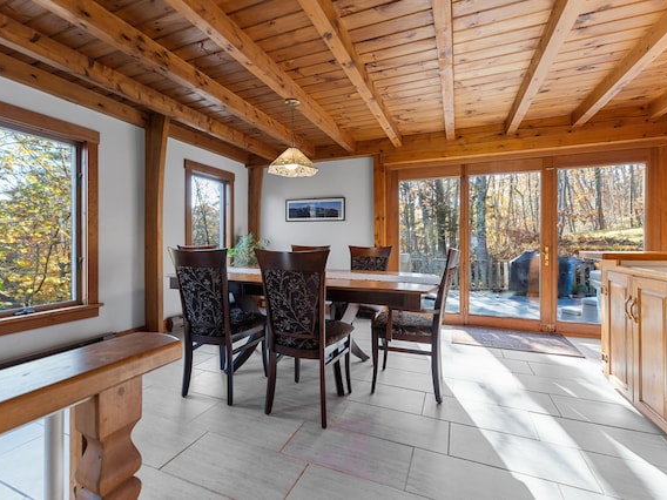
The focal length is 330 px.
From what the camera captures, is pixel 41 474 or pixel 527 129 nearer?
pixel 41 474

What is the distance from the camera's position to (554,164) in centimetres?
383

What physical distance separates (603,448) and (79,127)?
4497 mm

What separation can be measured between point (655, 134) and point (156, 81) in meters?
4.92

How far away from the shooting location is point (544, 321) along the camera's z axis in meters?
3.90

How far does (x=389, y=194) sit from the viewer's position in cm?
455

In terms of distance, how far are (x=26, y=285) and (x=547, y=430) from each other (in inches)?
156

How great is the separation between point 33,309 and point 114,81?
79.5 inches

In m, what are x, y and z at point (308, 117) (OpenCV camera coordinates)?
(-0.26, -1.37, 3.39)

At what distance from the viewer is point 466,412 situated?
206cm

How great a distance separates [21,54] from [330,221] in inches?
136

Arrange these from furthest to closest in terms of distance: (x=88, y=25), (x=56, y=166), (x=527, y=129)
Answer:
(x=527, y=129), (x=56, y=166), (x=88, y=25)

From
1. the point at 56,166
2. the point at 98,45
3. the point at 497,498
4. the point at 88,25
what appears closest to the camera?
the point at 497,498

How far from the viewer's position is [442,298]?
88.0 inches

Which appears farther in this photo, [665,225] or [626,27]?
[665,225]

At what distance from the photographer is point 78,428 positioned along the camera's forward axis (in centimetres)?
54

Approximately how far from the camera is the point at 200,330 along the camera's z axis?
7.47 feet

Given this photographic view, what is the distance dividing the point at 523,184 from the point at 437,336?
2.74 metres

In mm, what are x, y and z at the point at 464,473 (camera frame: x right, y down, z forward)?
(606, 1035, 1517)

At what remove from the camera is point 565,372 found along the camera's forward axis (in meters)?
2.68

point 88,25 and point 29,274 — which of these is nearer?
point 88,25

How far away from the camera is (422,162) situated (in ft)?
14.1

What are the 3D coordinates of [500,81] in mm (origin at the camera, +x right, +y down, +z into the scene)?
(1467, -1479, 2876)
